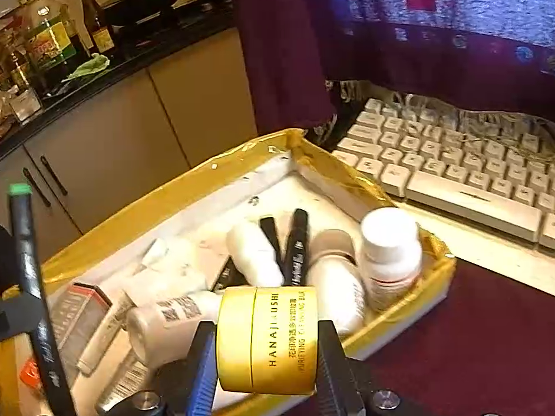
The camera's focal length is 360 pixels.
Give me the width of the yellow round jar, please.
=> Around 3.2 cm across.
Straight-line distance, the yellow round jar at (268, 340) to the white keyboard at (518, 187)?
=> Estimated: 22.5 cm.
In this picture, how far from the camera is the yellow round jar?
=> The yellow round jar sits about 10.8 cm away.
